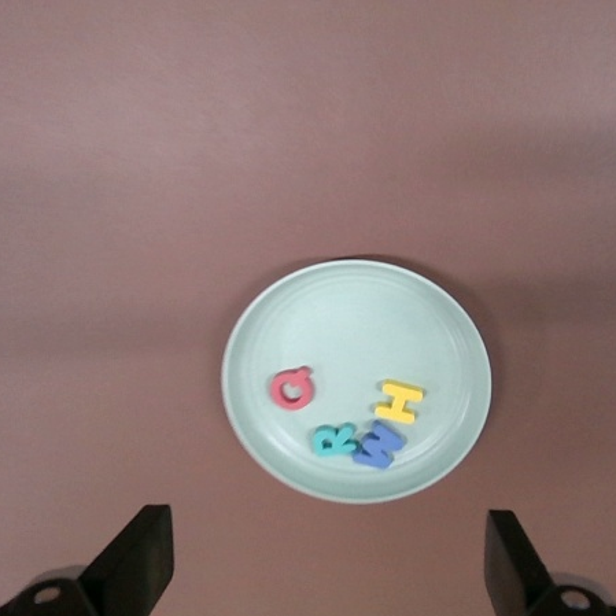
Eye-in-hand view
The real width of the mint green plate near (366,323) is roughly 0.199m.
